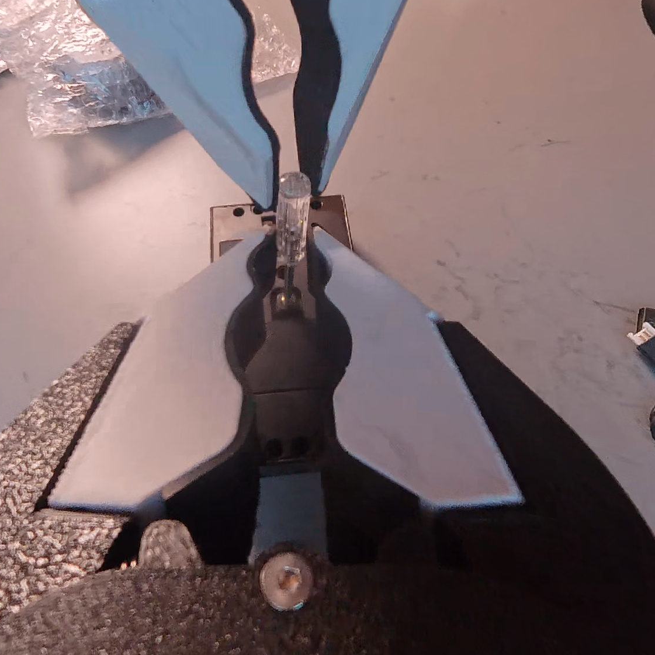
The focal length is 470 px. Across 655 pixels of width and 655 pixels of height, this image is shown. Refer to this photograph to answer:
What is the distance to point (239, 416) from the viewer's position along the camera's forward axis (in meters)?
0.077

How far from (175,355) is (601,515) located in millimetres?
71

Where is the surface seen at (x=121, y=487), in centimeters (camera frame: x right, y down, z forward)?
(-2.9, 2.2, 6.7)

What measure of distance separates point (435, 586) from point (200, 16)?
0.089m

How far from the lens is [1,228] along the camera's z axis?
0.211 m

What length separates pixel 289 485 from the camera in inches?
6.63

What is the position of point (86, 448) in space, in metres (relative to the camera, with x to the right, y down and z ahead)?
(-0.037, 0.018, 0.071)

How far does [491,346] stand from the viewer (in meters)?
0.193

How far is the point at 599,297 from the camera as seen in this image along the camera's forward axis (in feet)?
0.670

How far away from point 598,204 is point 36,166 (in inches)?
10.99

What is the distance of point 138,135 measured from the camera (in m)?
0.238

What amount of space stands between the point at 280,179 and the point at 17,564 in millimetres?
93

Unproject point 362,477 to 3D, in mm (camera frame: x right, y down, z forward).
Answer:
(5, 22, 73)

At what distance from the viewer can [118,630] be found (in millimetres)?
50

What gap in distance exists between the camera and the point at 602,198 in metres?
0.227

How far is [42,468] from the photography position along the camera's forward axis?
0.068 metres
